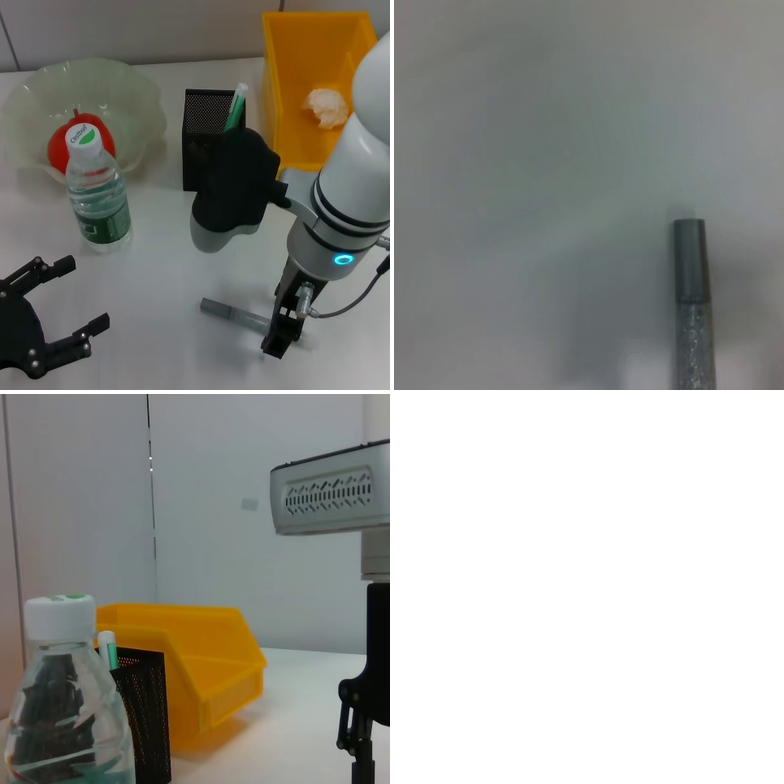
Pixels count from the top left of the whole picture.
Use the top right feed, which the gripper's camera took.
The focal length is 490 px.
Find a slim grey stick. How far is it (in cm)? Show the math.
Position in the image: (689, 309)
Edges: (676, 304), (710, 304)
Size in pixels = 710 − 676 = 34 px
Actual size ≈ 1.3 cm
Depth = focal length × actual size ÷ size in pixels = 490 × 1.3 ÷ 34 = 18.7 cm
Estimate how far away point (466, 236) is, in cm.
20.7
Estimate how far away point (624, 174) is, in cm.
20.8
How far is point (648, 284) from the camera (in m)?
0.202
